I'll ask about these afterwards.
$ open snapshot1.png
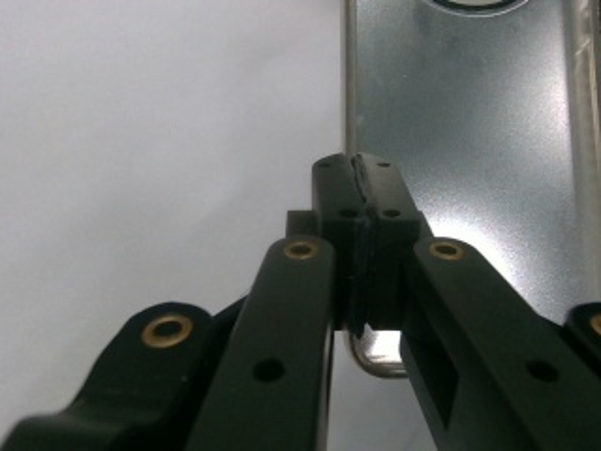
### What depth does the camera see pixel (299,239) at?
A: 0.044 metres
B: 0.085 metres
B

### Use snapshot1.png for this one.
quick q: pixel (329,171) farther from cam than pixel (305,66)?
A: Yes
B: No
B

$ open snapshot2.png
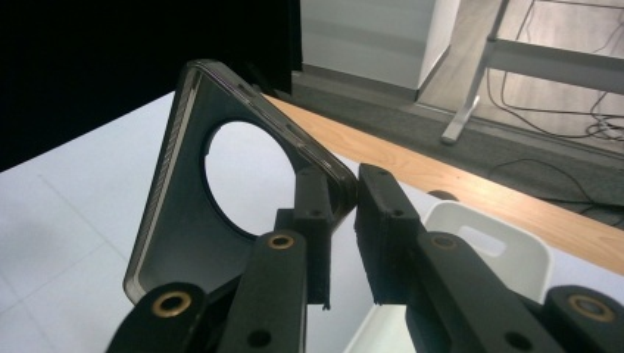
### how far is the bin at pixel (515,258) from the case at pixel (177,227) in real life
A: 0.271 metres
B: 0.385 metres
A

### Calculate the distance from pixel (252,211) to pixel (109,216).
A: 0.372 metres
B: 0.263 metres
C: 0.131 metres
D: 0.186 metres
D

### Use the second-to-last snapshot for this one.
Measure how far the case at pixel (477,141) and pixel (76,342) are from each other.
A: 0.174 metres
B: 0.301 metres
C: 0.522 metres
A

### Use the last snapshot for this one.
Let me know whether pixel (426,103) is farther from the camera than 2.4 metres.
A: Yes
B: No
B

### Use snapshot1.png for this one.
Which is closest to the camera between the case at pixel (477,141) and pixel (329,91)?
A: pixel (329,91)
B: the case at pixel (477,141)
B

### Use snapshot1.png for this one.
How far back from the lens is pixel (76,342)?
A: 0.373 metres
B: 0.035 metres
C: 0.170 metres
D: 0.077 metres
C

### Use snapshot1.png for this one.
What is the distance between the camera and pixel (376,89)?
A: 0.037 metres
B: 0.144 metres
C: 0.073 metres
B

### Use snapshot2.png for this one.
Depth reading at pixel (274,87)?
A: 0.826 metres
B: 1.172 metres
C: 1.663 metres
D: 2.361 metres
C

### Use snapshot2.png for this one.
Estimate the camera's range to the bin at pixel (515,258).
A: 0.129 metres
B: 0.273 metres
B

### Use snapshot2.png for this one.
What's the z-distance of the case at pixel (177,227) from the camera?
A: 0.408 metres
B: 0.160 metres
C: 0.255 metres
B

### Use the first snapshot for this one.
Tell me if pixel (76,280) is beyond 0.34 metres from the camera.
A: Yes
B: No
B

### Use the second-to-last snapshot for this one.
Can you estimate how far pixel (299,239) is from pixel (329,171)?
0.031 metres

